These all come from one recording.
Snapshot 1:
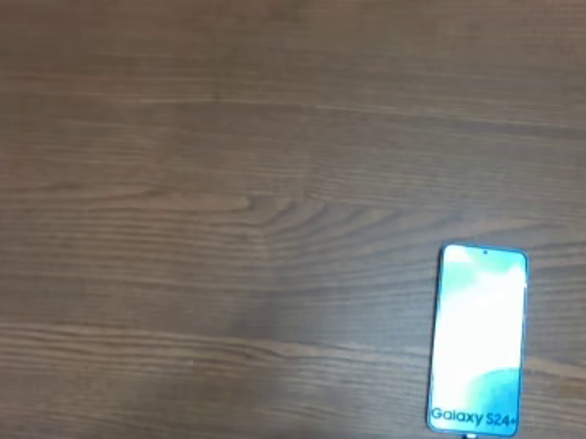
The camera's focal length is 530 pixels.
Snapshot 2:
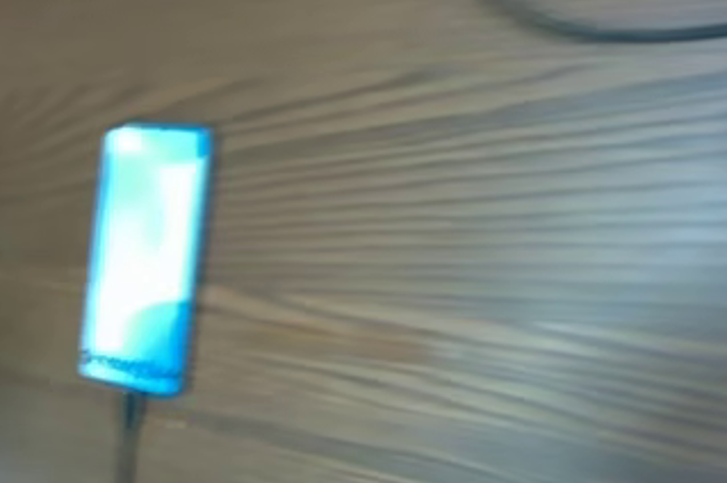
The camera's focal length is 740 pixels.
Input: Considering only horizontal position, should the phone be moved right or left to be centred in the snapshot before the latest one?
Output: left
